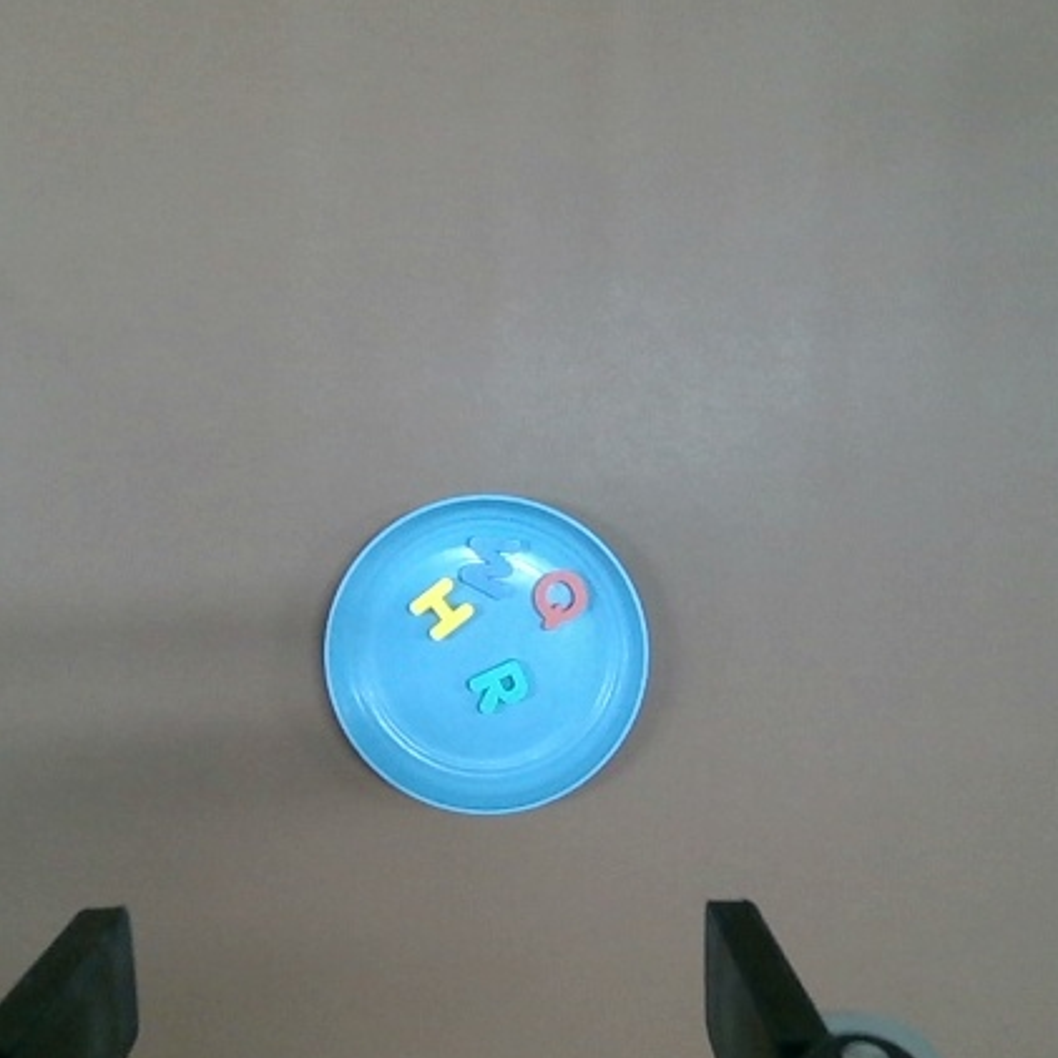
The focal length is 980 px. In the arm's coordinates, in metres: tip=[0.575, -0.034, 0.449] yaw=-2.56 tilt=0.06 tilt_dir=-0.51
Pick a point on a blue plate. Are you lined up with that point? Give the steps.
Blue plate: pixel (488, 632)
Spot straight below the gripper: (481, 610)
Error right in the image ≈ 0.004 m
Error up in the image ≈ -0.014 m
Image right, in the arm's axes = (cos(yaw), sin(yaw)) = (cos(-2.56), sin(-2.56)) = (-0.836, -0.549)
Image up, in the arm's axes = (-sin(yaw), cos(yaw)) = (0.549, -0.836)
Move = error right × image right + error up × image up = 0.004 × (-0.836, -0.549) + (-0.014) × (0.549, -0.836) = (-0.011, 0.010) m
Goal = tip + move = (0.575, -0.034) + (-0.011, 0.010) = (0.564, -0.024) m
Distance to move = √((-0.011)² + 0.010²) = 0.015 m
Lined up (within 0.02 m)? 0.015 < 0.02, so yes
